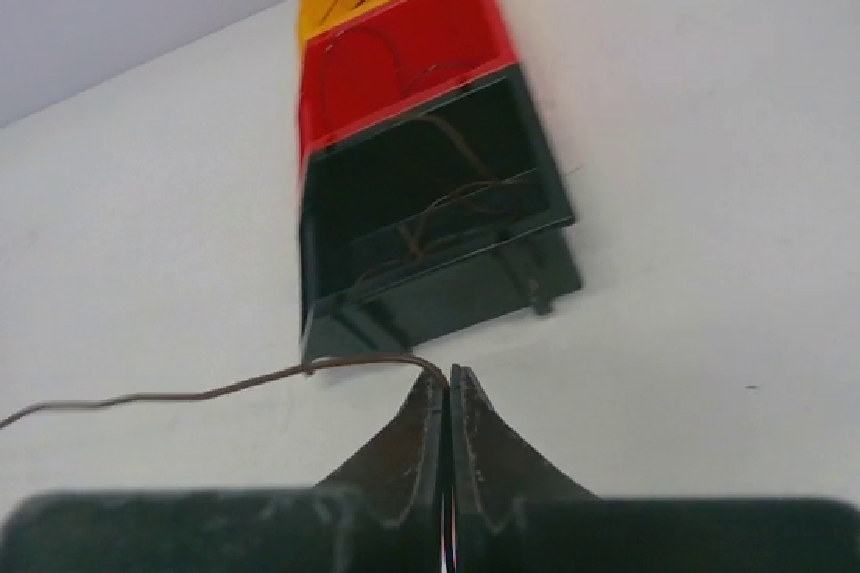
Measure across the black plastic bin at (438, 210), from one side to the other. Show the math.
Physical size ≈ 12.9 cm
Edges: (393, 120), (450, 333)
Size in the image = sqrt((450 - 393)^2 + (333 - 120)^2) = 220 px
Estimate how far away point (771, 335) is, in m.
0.293
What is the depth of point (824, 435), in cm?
26.4
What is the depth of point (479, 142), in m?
0.374
